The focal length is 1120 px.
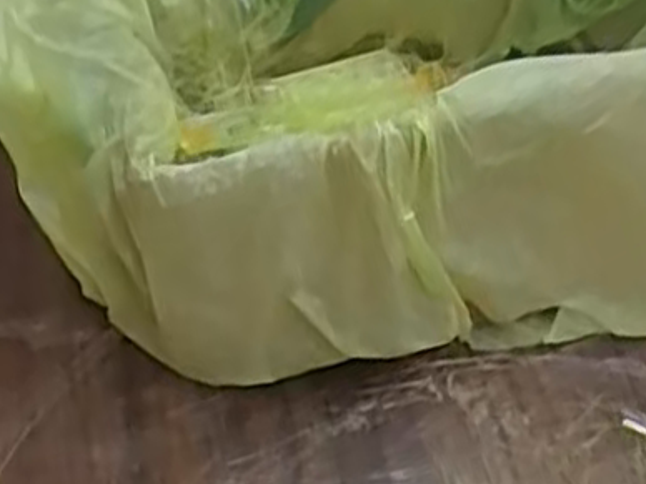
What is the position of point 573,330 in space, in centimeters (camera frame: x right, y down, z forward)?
(9.3, 3.3, 42.3)

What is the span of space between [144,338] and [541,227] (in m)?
0.16

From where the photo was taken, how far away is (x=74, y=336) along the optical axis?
0.44m

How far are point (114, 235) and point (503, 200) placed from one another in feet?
0.45

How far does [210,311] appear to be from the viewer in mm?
383

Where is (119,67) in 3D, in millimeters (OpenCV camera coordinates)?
(-73, -63, 397)

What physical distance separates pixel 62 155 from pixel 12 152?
0.091 feet

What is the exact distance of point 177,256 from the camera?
0.37 meters

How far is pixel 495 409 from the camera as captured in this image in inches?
15.95

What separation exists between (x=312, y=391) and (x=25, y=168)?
135 millimetres

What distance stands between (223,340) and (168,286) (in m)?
0.03

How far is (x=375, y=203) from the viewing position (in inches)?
13.85

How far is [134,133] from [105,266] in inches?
2.48

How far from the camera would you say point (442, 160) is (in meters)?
0.37

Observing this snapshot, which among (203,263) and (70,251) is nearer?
(203,263)

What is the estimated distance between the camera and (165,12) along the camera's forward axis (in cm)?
43.9

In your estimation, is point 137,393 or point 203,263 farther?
point 137,393

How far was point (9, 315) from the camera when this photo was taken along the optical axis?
0.45m

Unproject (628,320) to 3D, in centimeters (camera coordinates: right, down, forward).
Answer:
(11.3, 2.9, 42.2)

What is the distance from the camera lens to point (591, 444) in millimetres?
391
